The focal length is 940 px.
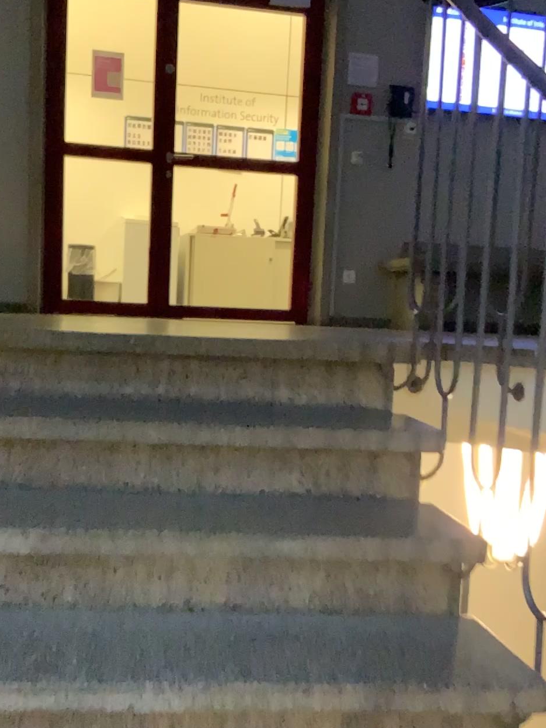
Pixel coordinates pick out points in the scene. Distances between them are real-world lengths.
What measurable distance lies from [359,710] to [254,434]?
2.38 feet

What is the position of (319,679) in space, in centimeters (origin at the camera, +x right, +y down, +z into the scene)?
(8, 50, 148)

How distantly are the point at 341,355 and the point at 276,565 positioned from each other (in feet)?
2.36

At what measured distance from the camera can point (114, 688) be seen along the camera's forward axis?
1.41 m

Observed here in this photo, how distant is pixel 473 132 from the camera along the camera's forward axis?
7.71 feet

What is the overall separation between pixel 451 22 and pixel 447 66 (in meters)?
0.11

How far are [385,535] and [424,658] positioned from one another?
307 mm

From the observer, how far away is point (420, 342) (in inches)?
93.8

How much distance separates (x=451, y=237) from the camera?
2.36 m

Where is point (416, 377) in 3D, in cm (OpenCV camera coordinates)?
(37, 4, 243)

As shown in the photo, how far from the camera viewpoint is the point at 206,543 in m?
1.75

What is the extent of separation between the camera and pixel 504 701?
1.49 metres

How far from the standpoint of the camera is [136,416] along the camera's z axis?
2028 millimetres

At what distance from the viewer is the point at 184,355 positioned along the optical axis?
2.32m

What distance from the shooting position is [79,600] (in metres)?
1.73

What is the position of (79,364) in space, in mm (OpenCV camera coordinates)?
(-473, 1, 2272)
